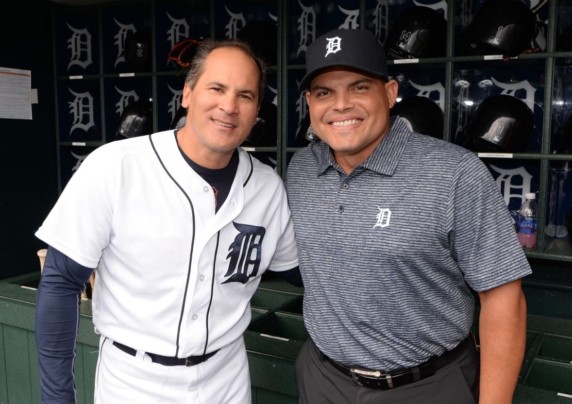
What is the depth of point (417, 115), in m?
2.609
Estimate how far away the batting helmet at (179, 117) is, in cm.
302.9
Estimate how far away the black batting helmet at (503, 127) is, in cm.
244.7
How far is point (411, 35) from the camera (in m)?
2.572
